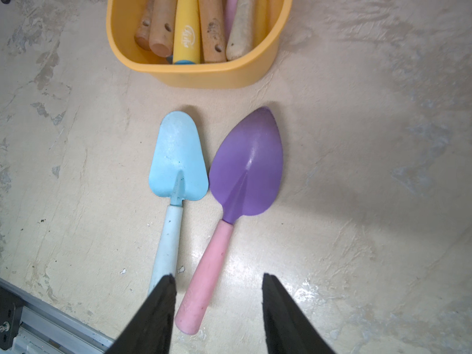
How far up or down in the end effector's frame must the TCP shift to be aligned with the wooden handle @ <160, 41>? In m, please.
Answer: up: 0.109
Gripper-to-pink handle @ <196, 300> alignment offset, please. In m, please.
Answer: left: 0.021 / down: 0.098
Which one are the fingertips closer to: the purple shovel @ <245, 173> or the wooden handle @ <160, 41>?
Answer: purple shovel
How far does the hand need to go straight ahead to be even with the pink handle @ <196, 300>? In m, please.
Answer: 0.058
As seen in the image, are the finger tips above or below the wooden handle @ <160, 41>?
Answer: below
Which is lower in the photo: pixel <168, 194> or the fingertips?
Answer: the fingertips
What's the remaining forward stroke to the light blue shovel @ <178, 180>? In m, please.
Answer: 0.141
